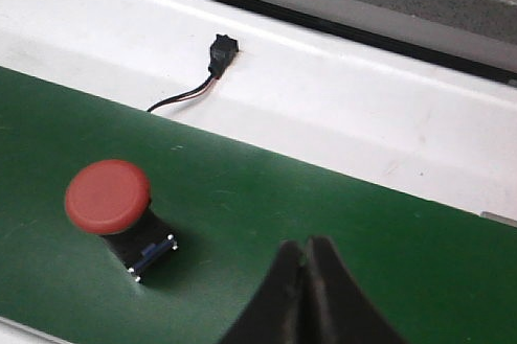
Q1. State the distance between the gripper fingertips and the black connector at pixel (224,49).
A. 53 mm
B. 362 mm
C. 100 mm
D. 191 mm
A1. B

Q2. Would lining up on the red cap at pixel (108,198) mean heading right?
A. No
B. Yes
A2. A

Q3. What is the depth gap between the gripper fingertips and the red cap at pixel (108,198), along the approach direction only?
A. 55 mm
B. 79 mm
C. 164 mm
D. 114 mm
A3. D

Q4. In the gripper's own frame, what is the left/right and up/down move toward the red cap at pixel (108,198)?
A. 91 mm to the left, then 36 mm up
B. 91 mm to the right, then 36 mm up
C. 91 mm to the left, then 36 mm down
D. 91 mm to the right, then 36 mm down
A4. C

